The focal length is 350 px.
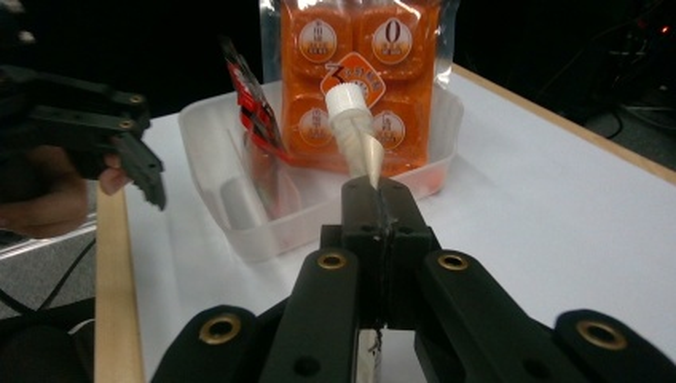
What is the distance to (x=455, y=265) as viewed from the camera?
73mm

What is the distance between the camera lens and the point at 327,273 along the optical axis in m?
0.068

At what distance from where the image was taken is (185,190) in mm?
375

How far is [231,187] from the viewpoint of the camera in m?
0.372

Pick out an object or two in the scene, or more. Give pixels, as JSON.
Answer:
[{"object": "white cap", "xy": [348, 101]}, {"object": "bin", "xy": [239, 222]}]

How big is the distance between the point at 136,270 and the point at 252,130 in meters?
0.162

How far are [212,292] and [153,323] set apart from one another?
0.046 meters

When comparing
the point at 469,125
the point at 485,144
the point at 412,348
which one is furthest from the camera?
the point at 469,125

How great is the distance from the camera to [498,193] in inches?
13.82

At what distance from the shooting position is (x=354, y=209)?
0.090 metres

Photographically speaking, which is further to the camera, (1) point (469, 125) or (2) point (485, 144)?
(1) point (469, 125)

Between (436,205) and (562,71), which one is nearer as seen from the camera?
(436,205)

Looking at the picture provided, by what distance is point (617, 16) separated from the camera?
115.8 centimetres

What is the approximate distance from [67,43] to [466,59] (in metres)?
1.427

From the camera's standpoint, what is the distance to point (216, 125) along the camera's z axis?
34.3cm

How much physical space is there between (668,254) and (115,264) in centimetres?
48.8

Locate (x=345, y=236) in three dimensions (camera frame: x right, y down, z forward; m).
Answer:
(0.002, 0.011, 0.080)

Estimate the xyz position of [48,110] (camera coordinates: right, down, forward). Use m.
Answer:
(-0.149, -0.041, 0.178)
